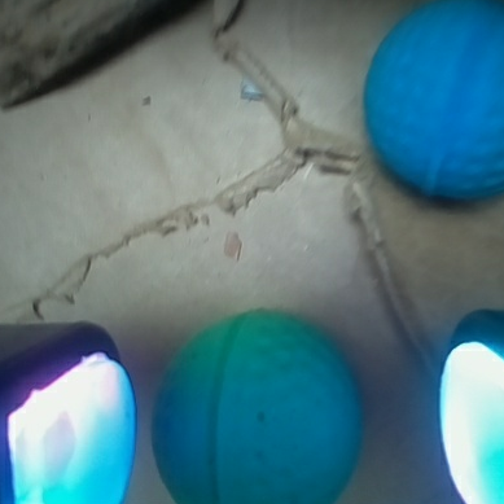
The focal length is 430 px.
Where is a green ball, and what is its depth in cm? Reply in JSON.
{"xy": [257, 410], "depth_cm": 6.9}
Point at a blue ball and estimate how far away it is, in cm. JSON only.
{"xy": [469, 97], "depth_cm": 7.6}
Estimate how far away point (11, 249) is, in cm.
10.4
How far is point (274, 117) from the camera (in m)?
0.107
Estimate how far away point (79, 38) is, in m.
0.098
